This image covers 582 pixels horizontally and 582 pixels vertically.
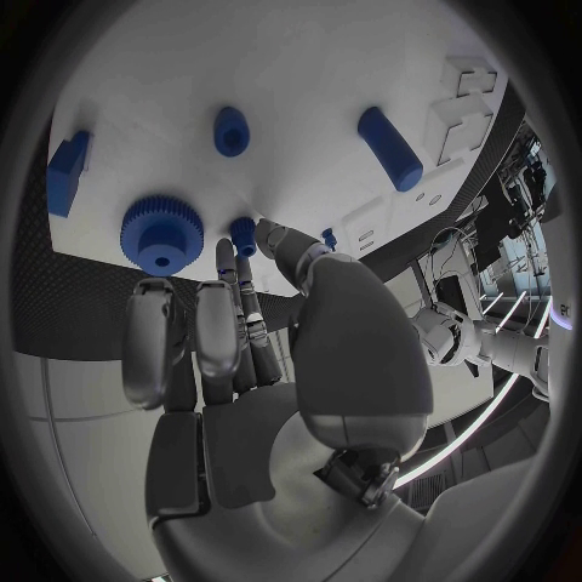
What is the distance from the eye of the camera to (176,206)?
8.4 centimetres

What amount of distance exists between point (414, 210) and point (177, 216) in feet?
0.929

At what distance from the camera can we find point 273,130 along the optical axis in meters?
0.070

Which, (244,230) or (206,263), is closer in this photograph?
(244,230)

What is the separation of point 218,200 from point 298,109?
0.227 ft

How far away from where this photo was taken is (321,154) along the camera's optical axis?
0.306ft

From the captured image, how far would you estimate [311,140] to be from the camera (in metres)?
0.080

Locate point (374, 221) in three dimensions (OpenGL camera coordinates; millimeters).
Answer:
(113, 71, -186)

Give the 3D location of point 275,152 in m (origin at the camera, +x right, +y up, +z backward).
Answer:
(-0.006, 0.066, -0.084)

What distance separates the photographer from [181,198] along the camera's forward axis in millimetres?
86

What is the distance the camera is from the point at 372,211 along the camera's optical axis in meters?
0.165

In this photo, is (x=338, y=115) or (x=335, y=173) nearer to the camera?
(x=338, y=115)

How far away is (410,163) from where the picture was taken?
0.053 metres

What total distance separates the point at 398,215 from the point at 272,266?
188 mm

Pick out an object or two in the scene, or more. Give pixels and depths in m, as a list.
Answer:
- gear (161, 232): 0.083 m
- peg (243, 234): 0.121 m

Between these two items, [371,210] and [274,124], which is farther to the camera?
[371,210]

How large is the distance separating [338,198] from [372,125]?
7.9cm

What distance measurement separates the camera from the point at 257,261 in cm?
18.8
